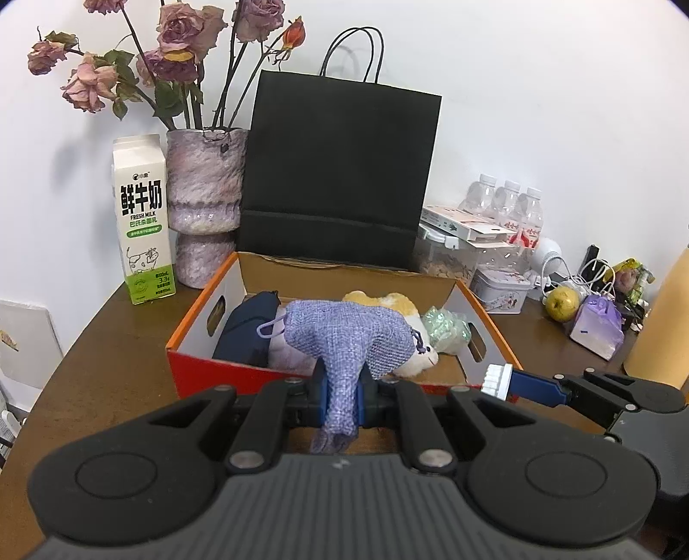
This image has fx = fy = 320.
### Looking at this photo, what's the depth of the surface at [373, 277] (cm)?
About 44.8 cm.

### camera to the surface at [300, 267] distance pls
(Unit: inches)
About 17.4 in.

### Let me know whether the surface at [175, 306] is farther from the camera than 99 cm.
No.

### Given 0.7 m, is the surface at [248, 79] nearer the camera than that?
Yes.

